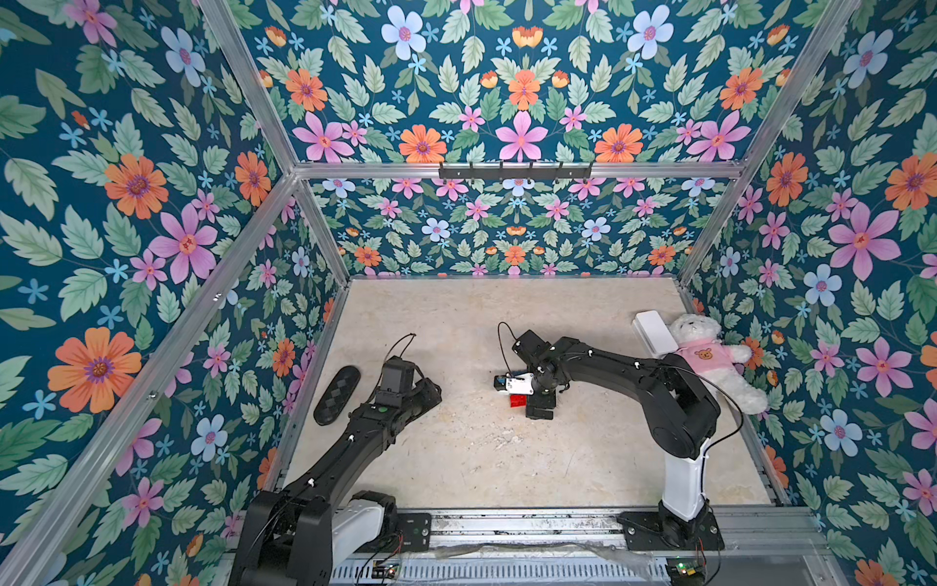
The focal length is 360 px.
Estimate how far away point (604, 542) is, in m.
0.743
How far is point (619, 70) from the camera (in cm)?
77.6
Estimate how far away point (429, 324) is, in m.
1.111
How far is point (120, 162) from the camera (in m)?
0.541
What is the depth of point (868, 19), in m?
0.654
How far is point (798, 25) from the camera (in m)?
0.725
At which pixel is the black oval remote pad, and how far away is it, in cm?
(345, 383), 94.2 cm
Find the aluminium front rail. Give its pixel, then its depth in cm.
(480, 536), 76.1 cm
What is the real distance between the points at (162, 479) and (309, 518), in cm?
40.9
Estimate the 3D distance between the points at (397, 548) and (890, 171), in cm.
114.8
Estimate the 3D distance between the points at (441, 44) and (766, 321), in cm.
99.8
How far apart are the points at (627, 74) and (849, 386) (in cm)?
78.4
